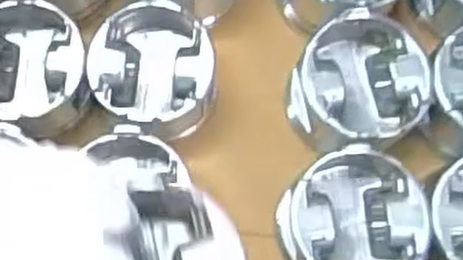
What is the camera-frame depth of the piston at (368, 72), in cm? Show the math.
Edge pixels: (287, 89), (432, 89)
Real size across the view ≈ 11.7 cm
Apparent size = 432 - 287 = 145 px
Focal length ≈ 750 px
Depth = focal length * real size / apparent size = 750 * 11.7 / 145 = 60.5 cm
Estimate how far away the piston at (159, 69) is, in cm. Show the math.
Edge pixels: (161, 0), (162, 139)
Real size across the view ≈ 11.6 cm
Apparent size = sqrt((162 - 161)^2 + (139 - 0)^2) = 139 px
Depth = focal length * real size / apparent size = 750 * 11.6 / 139 = 62.6 cm
